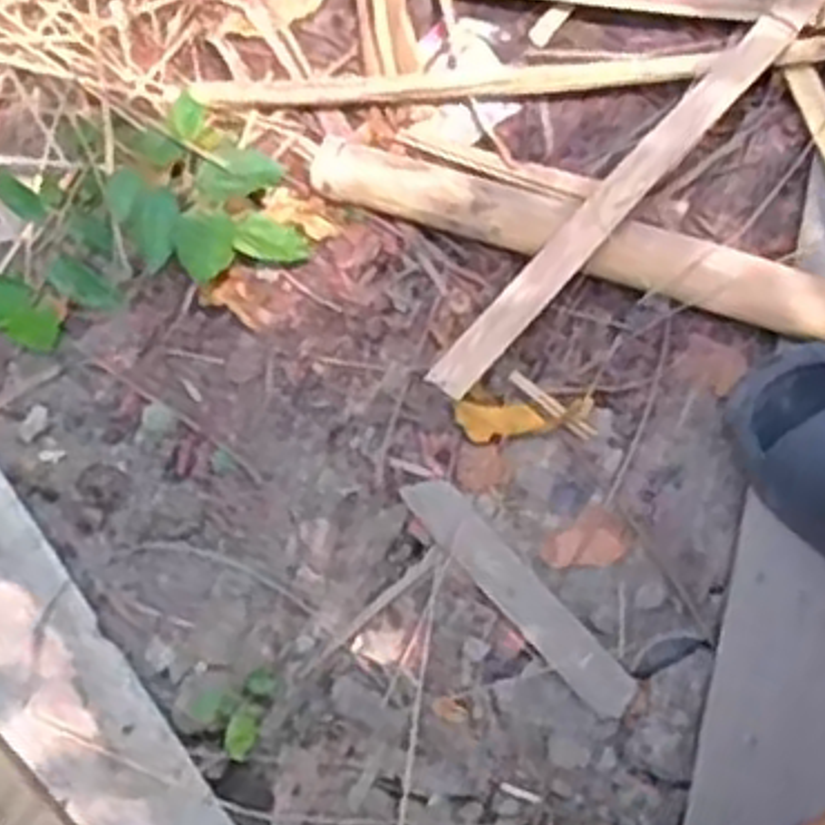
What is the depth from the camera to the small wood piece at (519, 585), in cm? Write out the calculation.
Opposite edges: (412, 481), (628, 710)
True size parallel to the image plane ~ 21.8 cm
Size in pixels = sqrt((628 - 412)**2 + (710 - 481)**2) = 315 px
Focal length ~ 1300 px
Depth = focal length * true size / size in pixels = 1300 * 21.8 / 315 = 90.0 cm
